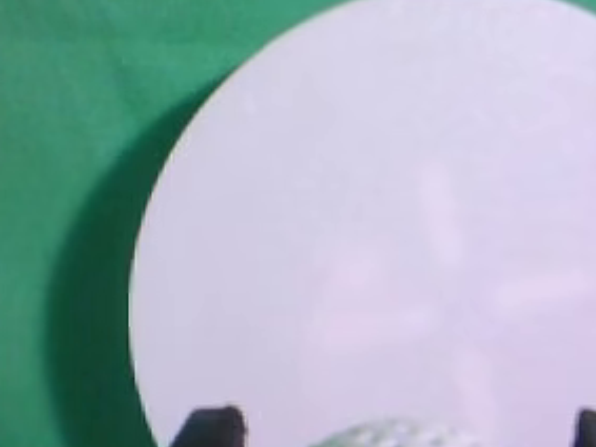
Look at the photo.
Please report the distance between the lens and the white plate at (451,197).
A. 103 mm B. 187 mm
B. 187 mm
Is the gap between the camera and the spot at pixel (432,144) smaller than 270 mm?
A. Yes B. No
A. Yes
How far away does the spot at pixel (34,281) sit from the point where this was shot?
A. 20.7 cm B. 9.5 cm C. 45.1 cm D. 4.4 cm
A. 20.7 cm
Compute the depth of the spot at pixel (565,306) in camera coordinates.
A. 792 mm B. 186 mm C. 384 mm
B. 186 mm
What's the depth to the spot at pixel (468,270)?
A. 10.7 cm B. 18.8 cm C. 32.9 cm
B. 18.8 cm
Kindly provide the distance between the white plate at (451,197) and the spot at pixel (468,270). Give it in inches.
0.5 in
